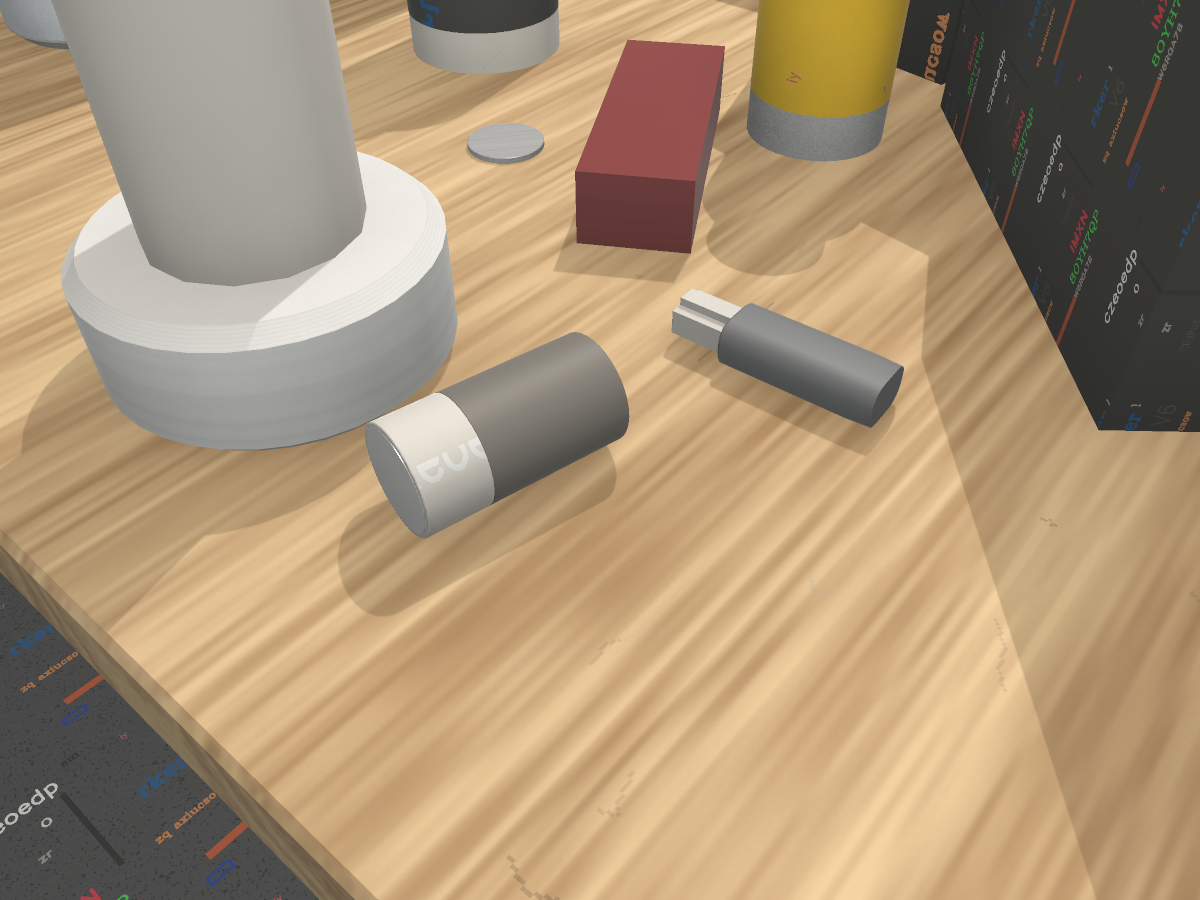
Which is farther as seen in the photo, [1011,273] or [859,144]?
[859,144]

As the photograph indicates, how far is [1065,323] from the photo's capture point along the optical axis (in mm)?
250

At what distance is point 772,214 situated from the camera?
0.30 m

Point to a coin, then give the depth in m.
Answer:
(505,143), 0.332 m

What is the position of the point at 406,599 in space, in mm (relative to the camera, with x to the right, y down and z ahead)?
(-38, 29, 197)

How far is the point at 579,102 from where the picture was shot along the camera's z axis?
35.9cm

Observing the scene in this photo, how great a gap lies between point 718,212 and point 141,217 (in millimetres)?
163

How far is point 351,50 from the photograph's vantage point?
39.4 cm

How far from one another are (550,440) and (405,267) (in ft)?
0.17

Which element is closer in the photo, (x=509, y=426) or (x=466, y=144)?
(x=509, y=426)

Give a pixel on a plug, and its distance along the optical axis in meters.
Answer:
[791, 356], 0.234 meters

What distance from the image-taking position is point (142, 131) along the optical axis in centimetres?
19.2

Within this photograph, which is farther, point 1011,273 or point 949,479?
point 1011,273

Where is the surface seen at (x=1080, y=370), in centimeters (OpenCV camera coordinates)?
(11.5, -1.9, 24.1)

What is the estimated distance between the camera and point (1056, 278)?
10.06 inches

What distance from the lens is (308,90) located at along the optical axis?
199 millimetres

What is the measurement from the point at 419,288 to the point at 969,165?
195 mm

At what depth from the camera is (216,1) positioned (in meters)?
0.18

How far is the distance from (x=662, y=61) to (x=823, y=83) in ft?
0.18
